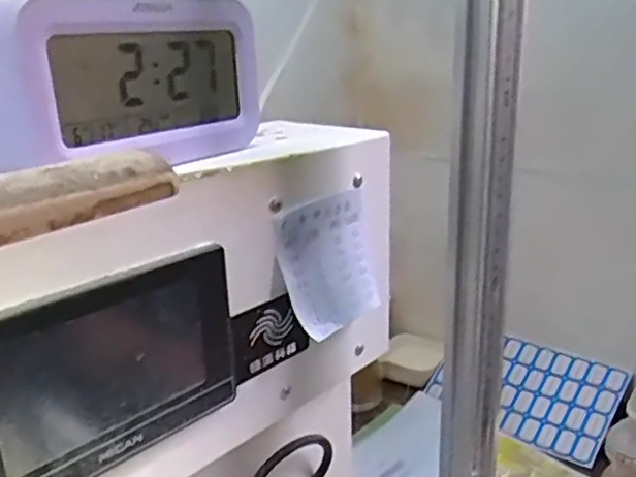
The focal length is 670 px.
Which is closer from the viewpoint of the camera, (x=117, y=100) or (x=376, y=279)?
(x=117, y=100)

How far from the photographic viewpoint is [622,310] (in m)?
0.815

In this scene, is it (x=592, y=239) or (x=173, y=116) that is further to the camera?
(x=592, y=239)

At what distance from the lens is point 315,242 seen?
38.7 cm

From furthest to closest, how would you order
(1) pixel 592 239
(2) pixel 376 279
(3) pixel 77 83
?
(1) pixel 592 239 → (2) pixel 376 279 → (3) pixel 77 83

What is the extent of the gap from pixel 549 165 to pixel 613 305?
24.6cm

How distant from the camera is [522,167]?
27.41 inches

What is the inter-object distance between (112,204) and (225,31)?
0.198 meters

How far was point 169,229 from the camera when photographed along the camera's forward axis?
0.312 metres

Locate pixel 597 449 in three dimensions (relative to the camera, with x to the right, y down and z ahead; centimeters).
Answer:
(27.2, 20.5, 63.7)

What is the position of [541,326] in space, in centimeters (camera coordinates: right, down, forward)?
(30.2, 11.9, 89.3)

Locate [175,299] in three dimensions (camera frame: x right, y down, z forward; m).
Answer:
(-0.066, 0.028, 0.312)

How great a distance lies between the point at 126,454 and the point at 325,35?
0.600 meters

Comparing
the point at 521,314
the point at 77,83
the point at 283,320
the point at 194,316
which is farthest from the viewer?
the point at 521,314

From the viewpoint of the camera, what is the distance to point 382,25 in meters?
0.773

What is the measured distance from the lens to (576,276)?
2.655 ft

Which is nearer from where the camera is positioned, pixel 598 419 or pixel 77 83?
pixel 77 83

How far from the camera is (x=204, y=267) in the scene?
32.4 centimetres

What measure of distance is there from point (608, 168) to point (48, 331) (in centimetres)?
54.8

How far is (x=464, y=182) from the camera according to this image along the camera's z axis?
0.359m

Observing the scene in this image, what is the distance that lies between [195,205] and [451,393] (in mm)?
190

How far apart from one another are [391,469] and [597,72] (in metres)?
0.390

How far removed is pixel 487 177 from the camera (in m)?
0.354
